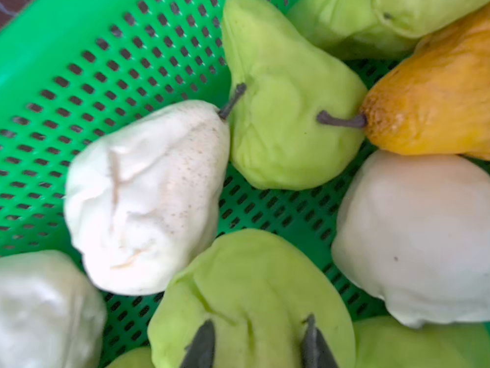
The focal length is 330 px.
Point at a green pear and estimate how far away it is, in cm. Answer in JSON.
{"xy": [288, 153], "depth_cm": 13.7}
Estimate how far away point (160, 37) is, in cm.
15.2
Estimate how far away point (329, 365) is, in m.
0.076
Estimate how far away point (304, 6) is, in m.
0.172
